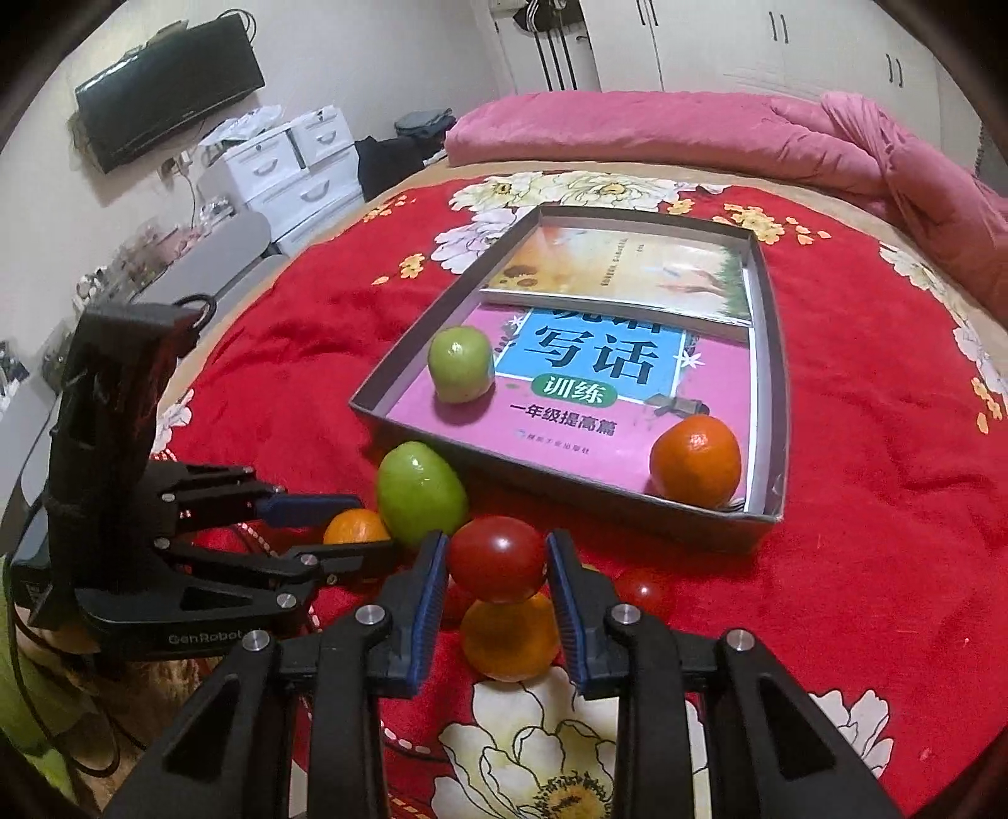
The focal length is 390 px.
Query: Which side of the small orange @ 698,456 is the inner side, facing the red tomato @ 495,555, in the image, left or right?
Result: Left.
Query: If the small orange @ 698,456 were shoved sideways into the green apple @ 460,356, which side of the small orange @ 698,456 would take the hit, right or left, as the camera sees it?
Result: Left.
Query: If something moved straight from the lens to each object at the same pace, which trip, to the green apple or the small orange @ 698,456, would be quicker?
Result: The small orange.
